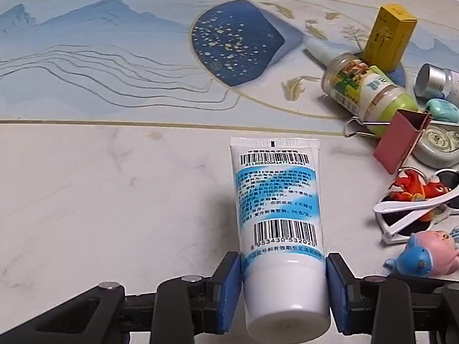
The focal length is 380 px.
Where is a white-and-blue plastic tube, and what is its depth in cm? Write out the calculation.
Position in the image: (277, 208)
Endpoints: (239, 243), (322, 236)
Apparent size = √((322 - 239)² + (243 - 236)²) = 83 px
True size ≈ 3.4 cm
Distance = focal length × true size / apparent size = 380 × 3.4 / 83 = 15.6 cm
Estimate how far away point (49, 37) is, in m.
0.337
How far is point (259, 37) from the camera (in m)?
0.403
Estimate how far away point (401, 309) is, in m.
0.084
